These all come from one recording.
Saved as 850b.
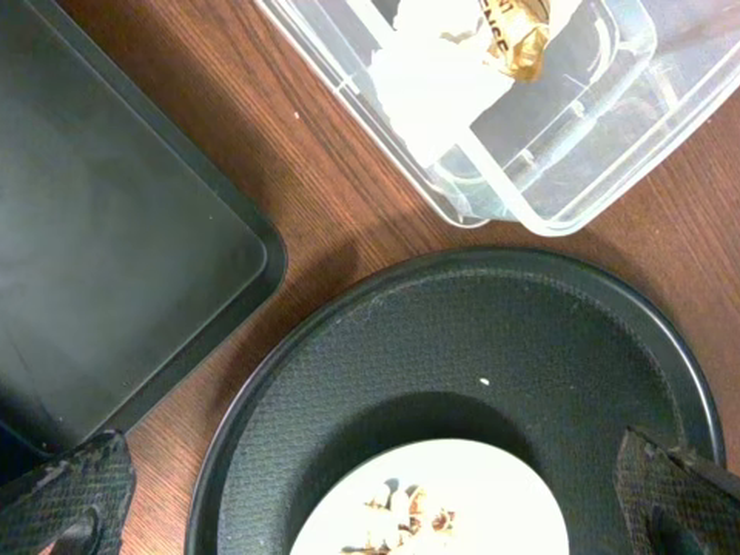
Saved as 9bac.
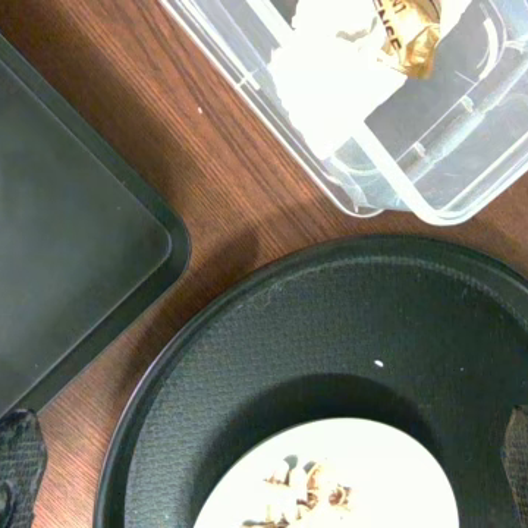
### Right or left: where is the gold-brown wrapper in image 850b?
right

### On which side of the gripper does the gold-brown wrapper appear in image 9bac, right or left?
right

